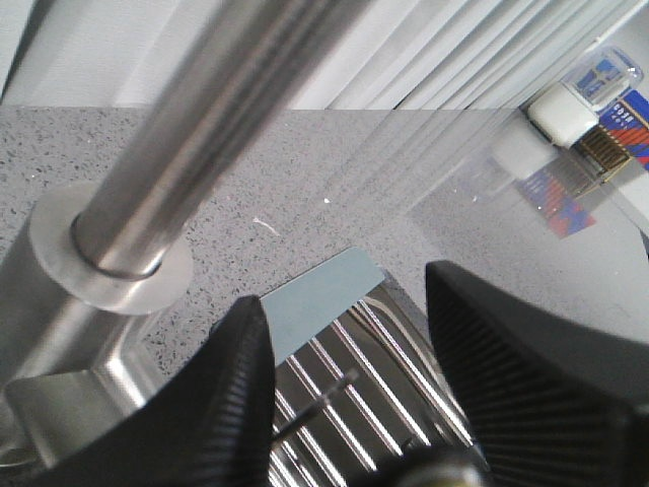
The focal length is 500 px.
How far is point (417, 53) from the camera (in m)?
0.578
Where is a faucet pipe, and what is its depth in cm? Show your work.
Position in the image: (203, 133)
Edges: (168, 84), (245, 146)
Size in the image = √((245 − 168)² + (146 − 84)²) = 99 px
Real size ≈ 2.2 cm
Distance = focal length × real size ÷ size in the image = 500 × 2.2 ÷ 99 = 11.1 cm
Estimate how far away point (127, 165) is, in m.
0.119
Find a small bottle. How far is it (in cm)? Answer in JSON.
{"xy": [583, 91], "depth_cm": 146.4}
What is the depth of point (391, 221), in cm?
48.2
